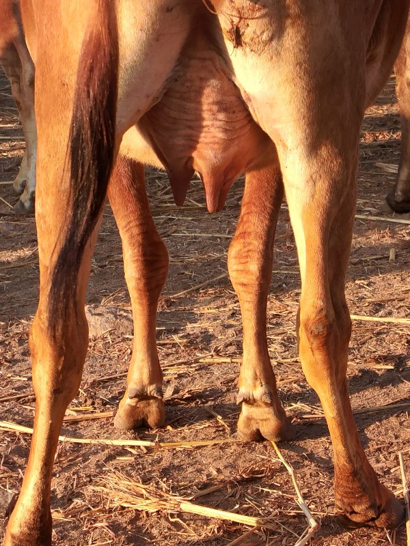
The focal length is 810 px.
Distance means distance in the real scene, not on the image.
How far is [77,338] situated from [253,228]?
1289 mm

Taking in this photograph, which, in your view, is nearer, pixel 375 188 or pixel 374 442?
pixel 374 442

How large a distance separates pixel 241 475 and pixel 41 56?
173cm

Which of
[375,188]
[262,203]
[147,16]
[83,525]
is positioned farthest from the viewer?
[375,188]

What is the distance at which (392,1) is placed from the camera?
10.2 feet

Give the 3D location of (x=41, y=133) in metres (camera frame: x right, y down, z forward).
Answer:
(-0.51, -0.44, 2.54)

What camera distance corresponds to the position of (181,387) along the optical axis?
3908 millimetres

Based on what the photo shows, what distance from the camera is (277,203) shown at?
3.58m

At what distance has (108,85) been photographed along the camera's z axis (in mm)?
2326

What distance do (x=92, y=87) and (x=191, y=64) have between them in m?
0.31

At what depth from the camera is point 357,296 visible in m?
4.91

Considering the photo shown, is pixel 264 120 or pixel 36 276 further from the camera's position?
pixel 36 276

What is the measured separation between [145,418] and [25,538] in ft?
3.53

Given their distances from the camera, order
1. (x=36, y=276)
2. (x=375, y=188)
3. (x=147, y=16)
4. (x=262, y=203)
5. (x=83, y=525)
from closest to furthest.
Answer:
(x=147, y=16) < (x=83, y=525) < (x=262, y=203) < (x=36, y=276) < (x=375, y=188)

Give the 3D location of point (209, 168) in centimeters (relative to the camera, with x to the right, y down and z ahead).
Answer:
(2, -36, 277)

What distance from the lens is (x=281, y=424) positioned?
11.3ft

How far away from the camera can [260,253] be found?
11.7 feet

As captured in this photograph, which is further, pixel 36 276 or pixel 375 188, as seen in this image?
pixel 375 188

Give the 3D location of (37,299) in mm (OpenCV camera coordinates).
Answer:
(-1026, 166, 4988)

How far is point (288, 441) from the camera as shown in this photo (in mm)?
3455

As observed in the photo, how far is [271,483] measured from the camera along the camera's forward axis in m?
3.12

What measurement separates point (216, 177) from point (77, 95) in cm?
63

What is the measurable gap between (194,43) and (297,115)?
1.21 feet
